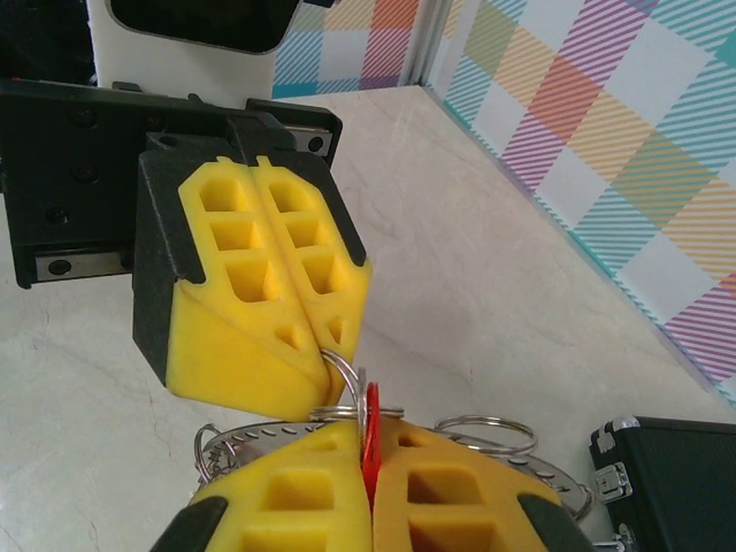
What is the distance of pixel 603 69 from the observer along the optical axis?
1.868 ft

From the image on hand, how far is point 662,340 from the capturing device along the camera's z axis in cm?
55.7

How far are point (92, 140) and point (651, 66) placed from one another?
0.612 metres

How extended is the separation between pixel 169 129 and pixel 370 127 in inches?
24.73

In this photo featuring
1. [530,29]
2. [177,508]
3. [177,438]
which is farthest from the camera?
[530,29]

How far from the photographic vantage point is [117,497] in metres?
0.342

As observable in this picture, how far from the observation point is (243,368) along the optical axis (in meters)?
0.098

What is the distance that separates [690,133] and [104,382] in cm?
65.6

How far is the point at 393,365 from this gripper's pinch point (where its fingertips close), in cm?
37.2

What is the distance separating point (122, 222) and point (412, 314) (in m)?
0.395

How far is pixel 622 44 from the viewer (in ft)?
1.775

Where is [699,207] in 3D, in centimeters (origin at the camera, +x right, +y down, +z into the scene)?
(38.7, -8.0, 51.3)

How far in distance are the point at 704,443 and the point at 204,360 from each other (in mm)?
465

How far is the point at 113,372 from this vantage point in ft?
1.312

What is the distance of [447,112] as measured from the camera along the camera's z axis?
80.6 cm

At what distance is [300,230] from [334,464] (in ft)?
0.207

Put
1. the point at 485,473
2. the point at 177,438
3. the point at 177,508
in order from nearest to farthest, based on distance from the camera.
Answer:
1. the point at 485,473
2. the point at 177,508
3. the point at 177,438

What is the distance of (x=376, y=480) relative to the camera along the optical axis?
69 mm

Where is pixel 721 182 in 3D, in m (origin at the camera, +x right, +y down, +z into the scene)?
(0.392, -0.104, 0.489)

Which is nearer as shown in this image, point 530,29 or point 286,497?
point 286,497

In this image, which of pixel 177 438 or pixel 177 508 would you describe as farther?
pixel 177 438

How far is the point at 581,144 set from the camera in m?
0.622

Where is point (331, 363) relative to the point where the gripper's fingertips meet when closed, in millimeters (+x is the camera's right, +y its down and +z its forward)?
(-8, -16, 8)

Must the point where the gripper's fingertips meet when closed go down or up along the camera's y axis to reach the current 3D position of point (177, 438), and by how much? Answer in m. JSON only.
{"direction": "down", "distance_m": 0.100}

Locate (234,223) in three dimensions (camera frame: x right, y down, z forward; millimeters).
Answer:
(-30, -13, 105)

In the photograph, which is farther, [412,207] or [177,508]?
[412,207]

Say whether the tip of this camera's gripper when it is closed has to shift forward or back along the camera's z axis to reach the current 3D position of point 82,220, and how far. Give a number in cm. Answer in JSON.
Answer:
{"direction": "forward", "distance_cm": 3.4}
